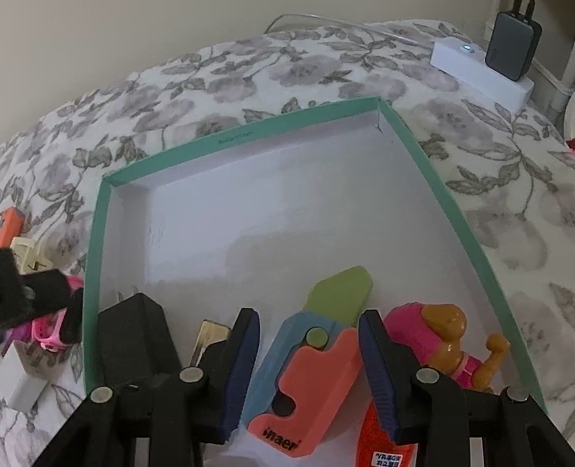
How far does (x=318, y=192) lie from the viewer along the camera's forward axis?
21.0 centimetres

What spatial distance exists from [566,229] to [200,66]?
0.426 m

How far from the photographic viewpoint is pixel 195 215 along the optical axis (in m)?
0.217

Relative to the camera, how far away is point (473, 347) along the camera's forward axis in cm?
14.2

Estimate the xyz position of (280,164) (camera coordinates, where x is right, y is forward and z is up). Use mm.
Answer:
(-6, 229, 52)

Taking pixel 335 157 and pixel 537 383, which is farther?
pixel 335 157

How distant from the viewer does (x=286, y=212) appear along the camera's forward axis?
0.206 meters

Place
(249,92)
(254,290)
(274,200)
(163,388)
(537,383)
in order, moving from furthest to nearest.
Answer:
(249,92) > (274,200) > (254,290) > (537,383) > (163,388)

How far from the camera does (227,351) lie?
8.7cm

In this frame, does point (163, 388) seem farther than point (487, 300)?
No

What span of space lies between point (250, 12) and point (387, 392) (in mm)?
468

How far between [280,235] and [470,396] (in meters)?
0.150

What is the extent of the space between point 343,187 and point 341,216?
2.3 centimetres

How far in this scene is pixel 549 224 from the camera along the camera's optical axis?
0.171m

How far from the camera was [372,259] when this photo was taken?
18.0cm

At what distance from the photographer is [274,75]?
30.2cm

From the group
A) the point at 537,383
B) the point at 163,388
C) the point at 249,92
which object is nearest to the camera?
the point at 163,388

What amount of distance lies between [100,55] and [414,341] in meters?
0.545

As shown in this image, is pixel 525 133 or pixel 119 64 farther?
pixel 119 64

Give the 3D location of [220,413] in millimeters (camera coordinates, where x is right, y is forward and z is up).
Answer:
(-17, 67, -45)

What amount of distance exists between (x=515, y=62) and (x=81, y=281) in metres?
0.425

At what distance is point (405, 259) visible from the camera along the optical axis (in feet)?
0.580

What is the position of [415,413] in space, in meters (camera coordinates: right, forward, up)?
(0.031, 0.063, -0.045)
